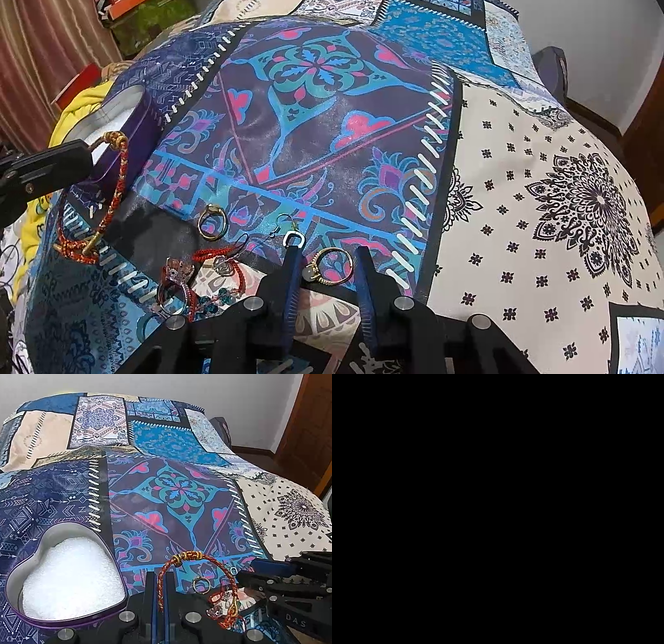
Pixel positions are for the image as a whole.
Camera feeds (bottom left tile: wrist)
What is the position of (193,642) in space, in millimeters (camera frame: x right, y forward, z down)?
(11, 62, 50)

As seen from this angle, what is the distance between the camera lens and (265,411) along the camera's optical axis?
1.63 metres

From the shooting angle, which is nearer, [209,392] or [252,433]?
[209,392]

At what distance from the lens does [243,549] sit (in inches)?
9.45

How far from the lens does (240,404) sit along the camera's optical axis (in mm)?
1526

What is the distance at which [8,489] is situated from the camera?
8.33 inches

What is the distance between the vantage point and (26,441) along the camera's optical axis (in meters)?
0.41

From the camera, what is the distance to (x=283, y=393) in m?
1.51

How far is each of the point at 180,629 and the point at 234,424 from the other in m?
1.92

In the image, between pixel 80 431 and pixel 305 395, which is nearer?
pixel 80 431

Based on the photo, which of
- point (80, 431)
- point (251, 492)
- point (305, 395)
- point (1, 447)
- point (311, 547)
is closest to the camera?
point (311, 547)

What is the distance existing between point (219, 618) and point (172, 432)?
57.3 centimetres

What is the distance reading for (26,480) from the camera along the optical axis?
0.22m

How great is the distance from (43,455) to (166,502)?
370 millimetres

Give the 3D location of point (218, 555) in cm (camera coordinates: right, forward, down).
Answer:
(6.2, 22.3, 5.4)

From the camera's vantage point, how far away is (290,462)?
1.76 metres
